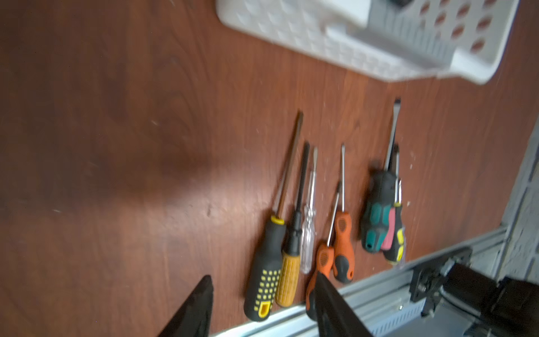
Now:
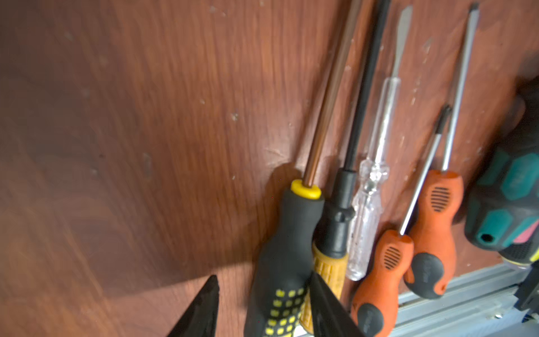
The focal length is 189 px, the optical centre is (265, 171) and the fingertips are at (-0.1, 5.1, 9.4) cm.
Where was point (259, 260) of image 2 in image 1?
[254, 258]
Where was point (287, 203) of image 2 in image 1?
[268, 226]
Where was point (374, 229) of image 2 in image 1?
[313, 242]
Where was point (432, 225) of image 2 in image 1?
[341, 239]
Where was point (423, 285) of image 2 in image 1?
[341, 274]
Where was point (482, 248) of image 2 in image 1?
[369, 252]
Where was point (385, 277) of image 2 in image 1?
[321, 269]
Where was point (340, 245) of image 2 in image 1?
[296, 249]
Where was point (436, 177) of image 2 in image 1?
[339, 213]
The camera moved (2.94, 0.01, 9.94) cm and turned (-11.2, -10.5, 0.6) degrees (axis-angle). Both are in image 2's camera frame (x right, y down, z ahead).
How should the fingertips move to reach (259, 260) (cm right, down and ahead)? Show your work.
Same point in image 1: (254, 258)
Lens distortion: small, but non-square pixels can throw off triangulation
Depth by eye ≈ 9.8 cm
Right of the camera ≈ -0.3 cm
Down from the camera ≈ 4.3 cm
Offset = (right, down, depth) - fingertips = (-0.3, 4.3, 9.8) - (-0.1, 5.1, 9.4) = (-0.2, -0.8, 0.4) cm
Between the fingers? maybe
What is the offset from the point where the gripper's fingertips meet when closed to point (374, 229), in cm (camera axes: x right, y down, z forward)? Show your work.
Same point in image 1: (313, 242)
Lens distortion: small
Corrected for the turn = (313, 242) rotated by (11.2, 10.5, -0.6) degrees = (349, 205)
Parallax in x = 349 - 374 = -25 px
Pixels from centre = 349 - 265 = 84 px
Depth = (focal length · move right - pixels from centre · move ahead) / parallax = (189 · 2.94 - 84 · 9.94) / (-25) = (555.66 - 834.96) / (-25) = -279.3 / (-25) = 11.2 cm
Right of the camera ≈ 6.5 cm
Down from the camera ≈ 3.2 cm
Offset = (right, down, depth) - fingertips = (6.5, 3.2, 11.2) - (-0.1, 5.1, 9.4) = (6.6, -1.9, 1.8) cm
Between the fingers? no
